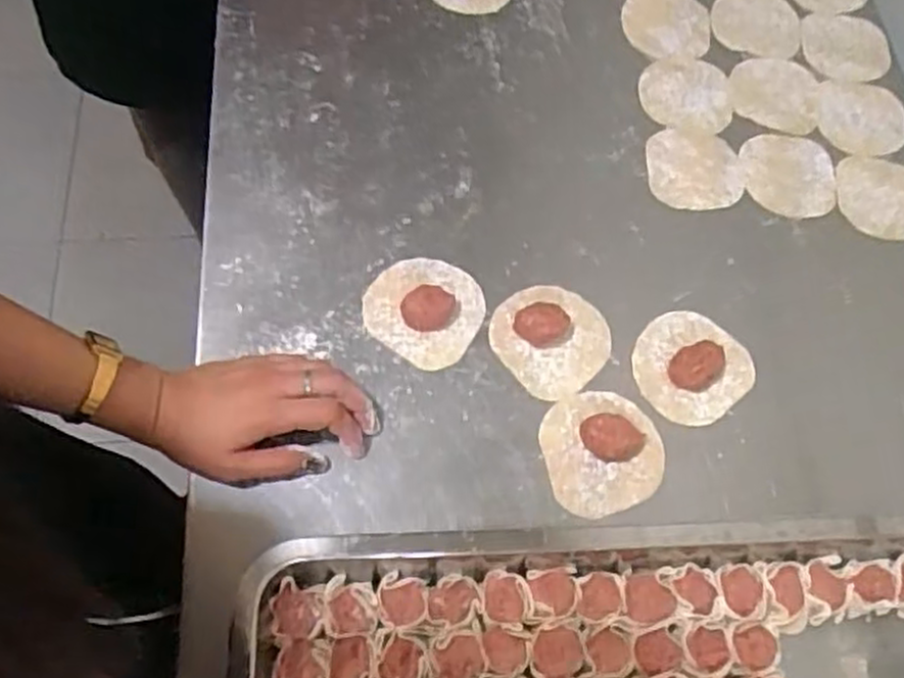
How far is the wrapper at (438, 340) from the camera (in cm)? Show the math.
Edge pixels: (376, 276), (472, 342)
True size ≈ 8.4 cm
Size in the image = √((472 − 376)² + (342 − 276)²) = 116 px
Focal length ≈ 790 px
Distance = focal length × true size / size in the image = 790 × 8.4 / 116 = 57.2 cm
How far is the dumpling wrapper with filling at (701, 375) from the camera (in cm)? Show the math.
Edge pixels: (647, 324), (730, 408)
True size ≈ 8.6 cm
Size in the image = √((730 − 647)² + (408 − 324)²) = 118 px
Distance = focal length × true size / size in the image = 790 × 8.6 / 118 = 57.6 cm
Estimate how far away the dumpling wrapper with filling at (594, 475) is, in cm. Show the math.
Edge pixels: (600, 391), (600, 519)
True size ≈ 8.8 cm
Size in the image = 519 − 391 = 128 px
Distance = focal length × true size / size in the image = 790 × 8.8 / 128 = 54.3 cm
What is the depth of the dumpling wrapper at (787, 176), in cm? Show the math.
Edge pixels: (744, 176), (834, 176)
True size ≈ 7.5 cm
Size in the image = 834 − 744 = 90 px
Distance = focal length × true size / size in the image = 790 × 7.5 / 90 = 65.8 cm
